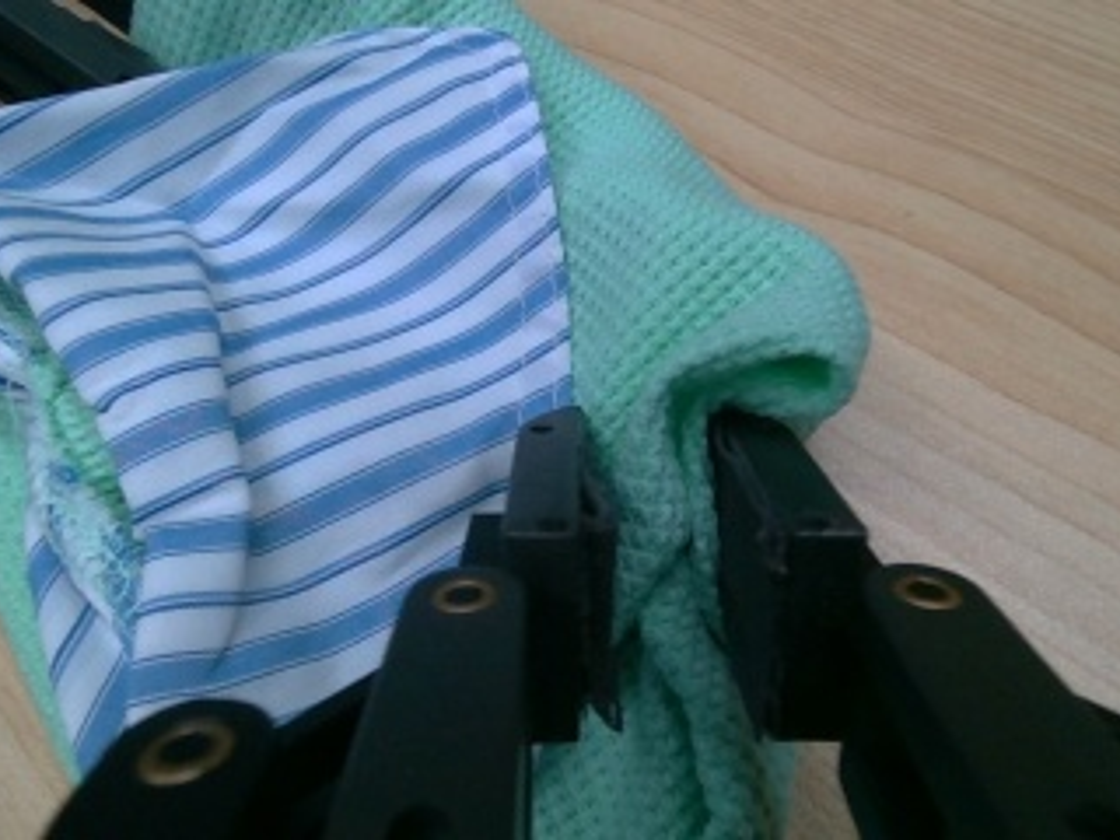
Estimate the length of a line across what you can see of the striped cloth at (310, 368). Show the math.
Physical size ~ 7.6 cm
Opposite edges: (26, 436), (564, 309)
Apparent size = sqrt((564 - 26)**2 + (436 - 309)**2) = 553 px
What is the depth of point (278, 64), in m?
0.119
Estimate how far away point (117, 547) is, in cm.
9.5
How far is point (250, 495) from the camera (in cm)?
9.8
